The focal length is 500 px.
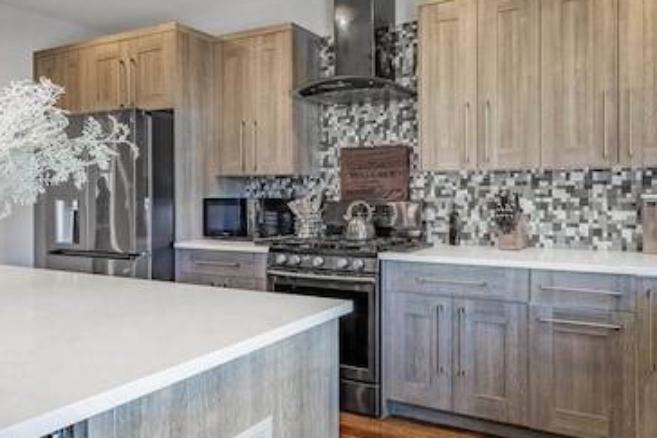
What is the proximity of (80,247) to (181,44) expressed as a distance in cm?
164

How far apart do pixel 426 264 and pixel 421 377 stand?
0.61 meters

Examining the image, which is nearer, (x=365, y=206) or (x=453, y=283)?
(x=453, y=283)

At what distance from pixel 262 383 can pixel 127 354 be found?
0.31 meters

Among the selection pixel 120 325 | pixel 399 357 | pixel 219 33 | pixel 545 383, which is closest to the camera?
pixel 120 325

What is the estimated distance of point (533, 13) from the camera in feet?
8.26

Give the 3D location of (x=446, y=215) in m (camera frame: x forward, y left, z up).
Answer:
(3.19, -0.79, 0.03)

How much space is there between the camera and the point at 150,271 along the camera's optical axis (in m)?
3.67

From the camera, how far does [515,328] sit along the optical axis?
233 cm

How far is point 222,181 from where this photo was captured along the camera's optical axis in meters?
4.07

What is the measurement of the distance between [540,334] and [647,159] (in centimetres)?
102

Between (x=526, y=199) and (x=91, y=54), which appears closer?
(x=526, y=199)

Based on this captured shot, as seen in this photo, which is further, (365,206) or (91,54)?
(91,54)

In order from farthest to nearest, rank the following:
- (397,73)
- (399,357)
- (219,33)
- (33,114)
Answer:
(219,33), (397,73), (399,357), (33,114)

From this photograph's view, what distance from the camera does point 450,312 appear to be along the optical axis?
2539mm

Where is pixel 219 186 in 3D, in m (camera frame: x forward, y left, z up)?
(4.05, 0.79, 0.26)

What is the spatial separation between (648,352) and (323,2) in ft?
10.3

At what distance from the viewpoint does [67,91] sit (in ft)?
14.6

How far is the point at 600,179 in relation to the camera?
103 inches

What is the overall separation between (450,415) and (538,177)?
4.78 ft

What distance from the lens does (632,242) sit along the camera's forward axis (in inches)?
99.3

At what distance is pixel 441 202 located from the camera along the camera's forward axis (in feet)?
10.5

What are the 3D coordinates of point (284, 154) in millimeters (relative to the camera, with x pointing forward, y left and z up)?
(3606, 274, 462)
